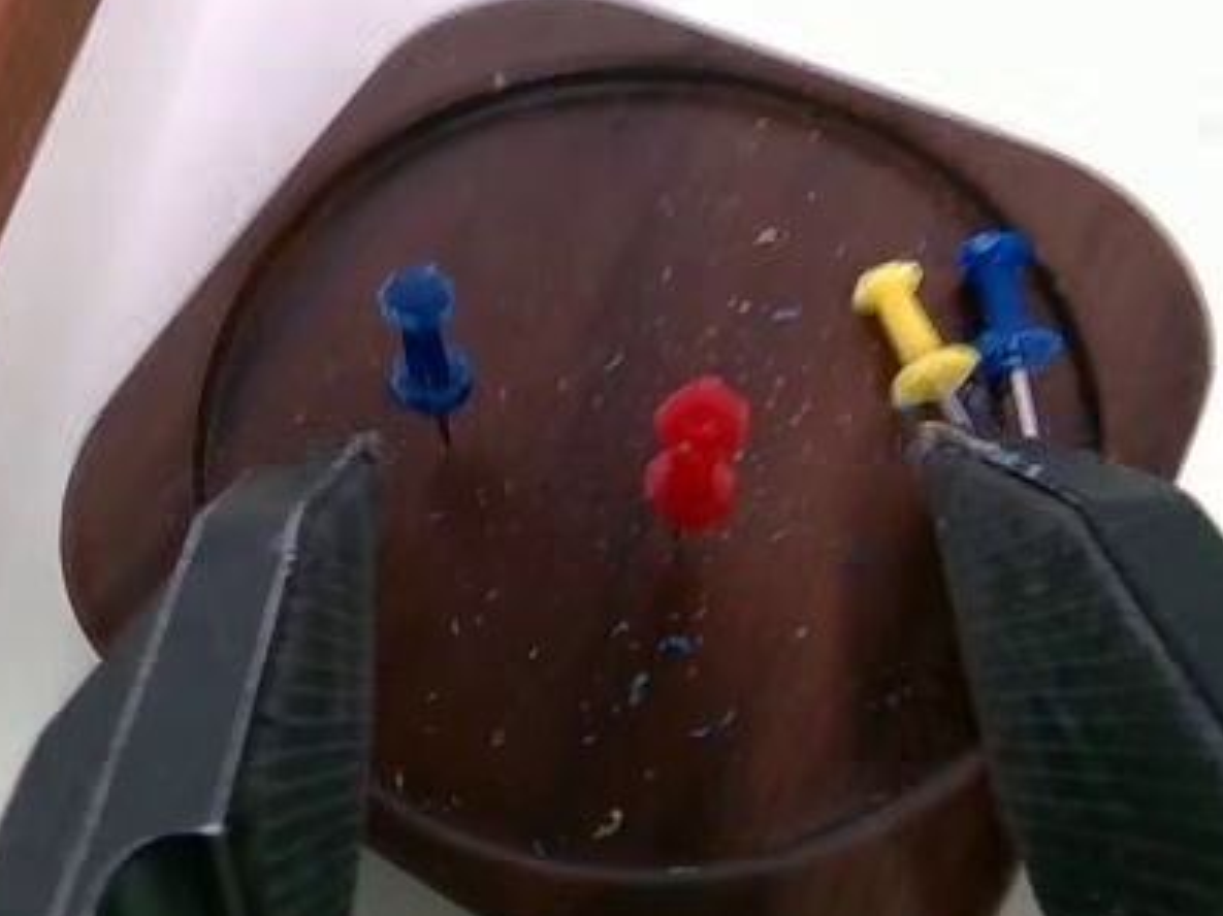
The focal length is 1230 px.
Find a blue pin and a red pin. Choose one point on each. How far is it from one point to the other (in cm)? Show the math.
Blue pin: at (416, 338), depth ≈ 10.2 cm
Red pin: at (695, 453), depth ≈ 10.7 cm
Difference in the image plane ≈ 2.6 cm
Depth difference = 10.7 - 10.2 = 0.5 cm
Straight-line distance = sqrt(difference in the image plane^2 + depth difference^2) = sqrt(2.6^2 + 0.5^2) = 2.6 cm
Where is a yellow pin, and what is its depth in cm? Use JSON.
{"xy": [911, 329], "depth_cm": 11.9}
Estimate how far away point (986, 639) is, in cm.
9.3
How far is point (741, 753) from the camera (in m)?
0.102
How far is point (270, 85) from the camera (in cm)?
15.3
